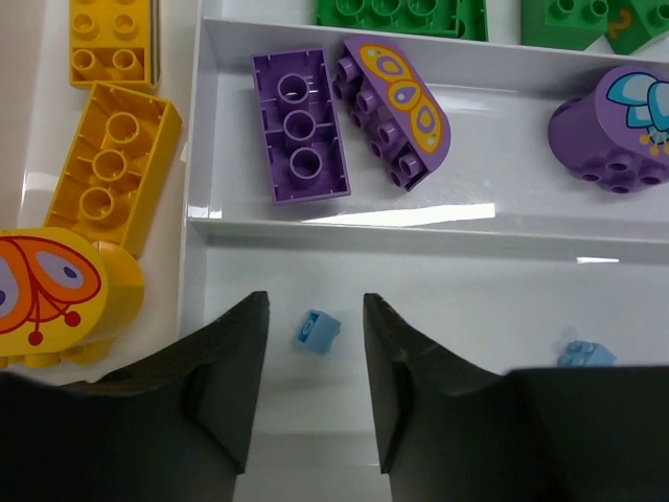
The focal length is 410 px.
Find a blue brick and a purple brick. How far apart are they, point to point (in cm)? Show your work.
Blue brick: pixel (317, 334), depth ≈ 16.8 cm
Purple brick: pixel (298, 117), depth ≈ 16.7 cm
Offset in the image plane ≈ 8.9 cm
Depth offset = 16.8 - 16.7 = 0.1 cm
Straight-line distance = √(offset in the image plane² + depth offset²) = √(8.9² + 0.1²) = 8.9 cm
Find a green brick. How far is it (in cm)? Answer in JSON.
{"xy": [554, 23], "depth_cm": 18.7}
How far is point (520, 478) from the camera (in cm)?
3.8
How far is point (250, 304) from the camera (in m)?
0.128
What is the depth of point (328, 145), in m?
0.171
